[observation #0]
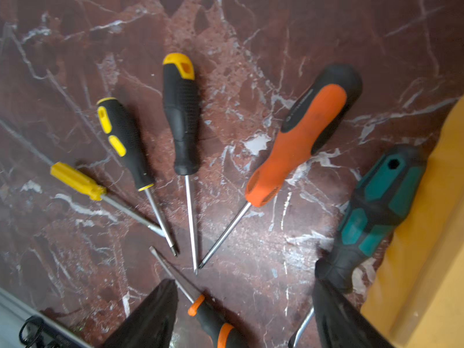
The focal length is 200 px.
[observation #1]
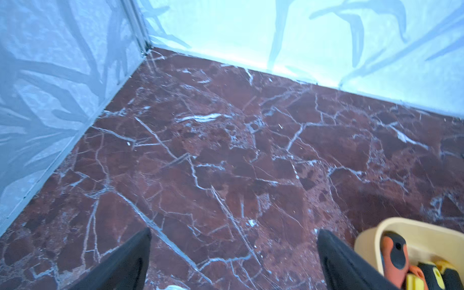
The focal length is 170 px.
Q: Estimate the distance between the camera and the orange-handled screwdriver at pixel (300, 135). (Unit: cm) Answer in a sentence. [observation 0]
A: I'd say 11.4 cm.
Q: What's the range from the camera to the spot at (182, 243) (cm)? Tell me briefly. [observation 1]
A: Somewhere near 26.9 cm.
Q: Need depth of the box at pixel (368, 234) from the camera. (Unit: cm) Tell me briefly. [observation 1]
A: 24.8 cm or so.
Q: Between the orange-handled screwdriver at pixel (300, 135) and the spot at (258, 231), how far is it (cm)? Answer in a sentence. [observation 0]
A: They're about 9.0 cm apart.
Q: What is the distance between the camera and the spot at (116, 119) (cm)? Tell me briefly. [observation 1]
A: 37.1 cm, roughly.
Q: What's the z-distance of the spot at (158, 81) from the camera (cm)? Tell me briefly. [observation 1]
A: Around 43.1 cm.
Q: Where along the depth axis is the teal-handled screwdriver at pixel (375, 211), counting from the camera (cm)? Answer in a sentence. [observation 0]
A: It's 10.8 cm away.
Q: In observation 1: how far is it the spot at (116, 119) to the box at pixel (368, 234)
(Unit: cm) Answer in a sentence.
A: The distance is about 49.8 cm.
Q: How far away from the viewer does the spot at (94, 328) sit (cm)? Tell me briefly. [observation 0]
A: 31.3 cm, roughly.
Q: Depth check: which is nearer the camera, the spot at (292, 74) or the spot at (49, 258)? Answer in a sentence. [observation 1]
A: Pretty sure it's the spot at (49, 258).
